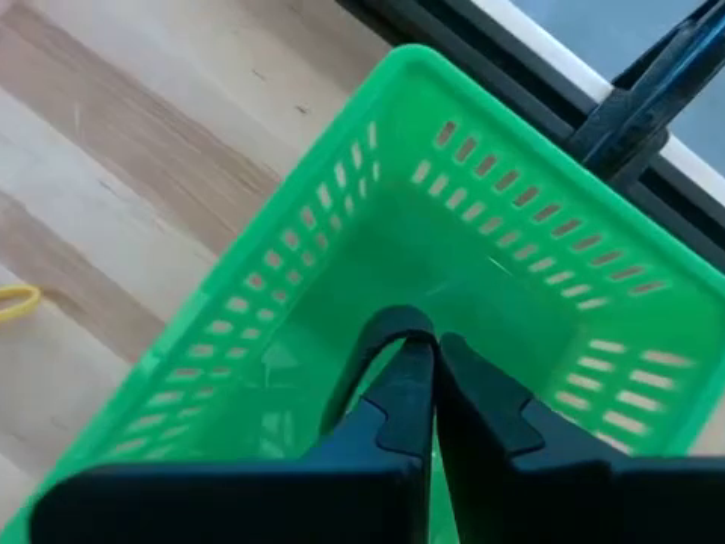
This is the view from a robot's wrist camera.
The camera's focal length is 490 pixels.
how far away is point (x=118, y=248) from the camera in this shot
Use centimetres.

16.5 centimetres

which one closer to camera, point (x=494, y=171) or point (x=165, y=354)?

point (x=165, y=354)

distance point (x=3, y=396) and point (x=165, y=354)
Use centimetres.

9.0 centimetres

